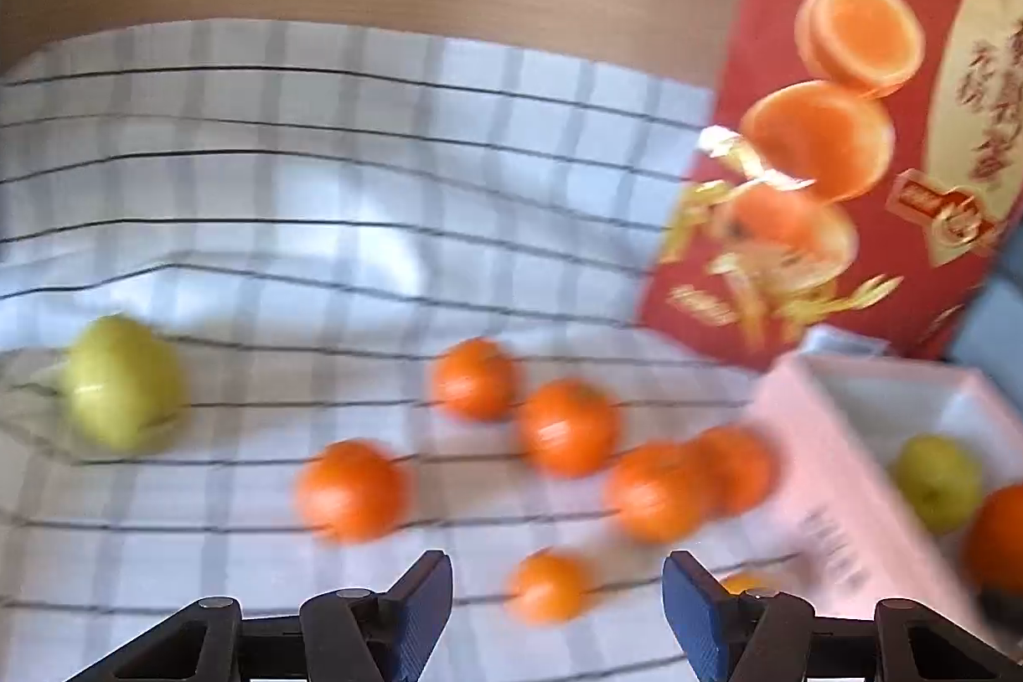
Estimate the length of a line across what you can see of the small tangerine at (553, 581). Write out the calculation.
Real size ≈ 2.9 cm
Opposite edges: (553, 550), (553, 624)
Size in pixels = 624 - 550 = 74 px
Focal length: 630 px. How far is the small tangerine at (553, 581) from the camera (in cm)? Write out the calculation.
Distance from the camera = focal length * real size / size in pixels = 630 * 2.9 / 74 = 24.7 cm
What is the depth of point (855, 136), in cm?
31.0
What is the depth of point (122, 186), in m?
0.267
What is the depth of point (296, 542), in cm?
23.8
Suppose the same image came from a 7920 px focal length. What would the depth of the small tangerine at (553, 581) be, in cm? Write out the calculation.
Distance from the camera = focal length * real size / size in pixels = 7920 * 2.9 / 74 = 310.4 cm
